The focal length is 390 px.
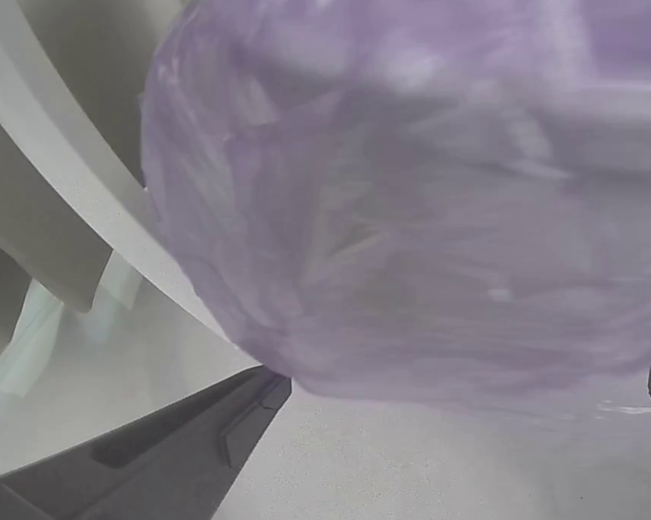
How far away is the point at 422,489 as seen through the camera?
229 millimetres

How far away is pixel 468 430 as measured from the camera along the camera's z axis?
0.777 feet

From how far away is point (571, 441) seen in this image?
0.204 m

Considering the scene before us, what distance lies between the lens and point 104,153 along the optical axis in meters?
0.172

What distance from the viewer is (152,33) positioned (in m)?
0.321

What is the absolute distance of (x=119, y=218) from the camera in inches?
7.49

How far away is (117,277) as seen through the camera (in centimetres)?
45.5

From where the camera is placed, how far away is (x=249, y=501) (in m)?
0.265
